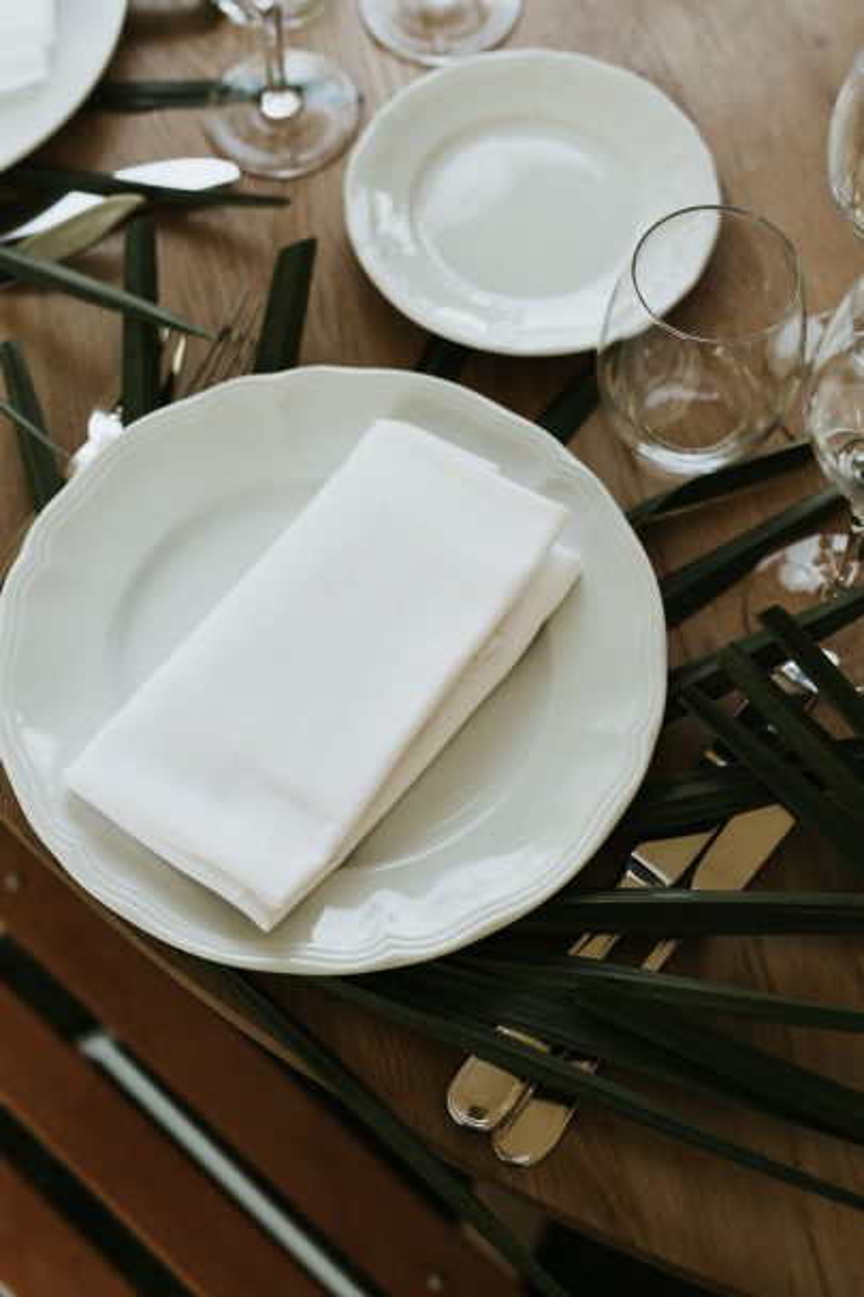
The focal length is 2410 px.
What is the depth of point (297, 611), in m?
0.95
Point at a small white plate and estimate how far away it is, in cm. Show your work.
Pixel: (521, 195)
Edge pixels: (355, 250), (700, 139)
Apparent size = √((700 - 355)² + (250 - 139)²) = 362 px
True size ≈ 16.4 cm
Distance = focal length · true size / apparent size = 2410 · 16.4 / 362 = 109.2 cm
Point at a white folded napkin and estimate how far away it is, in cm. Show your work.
Pixel: (331, 668)
Edge pixels: (161, 852), (510, 485)
Apparent size = √((510 - 161)² + (852 - 485)²) = 506 px
True size ≈ 19.6 cm
Distance = focal length · true size / apparent size = 2410 · 19.6 / 506 = 93.4 cm
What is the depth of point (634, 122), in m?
1.10
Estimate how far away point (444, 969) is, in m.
0.90
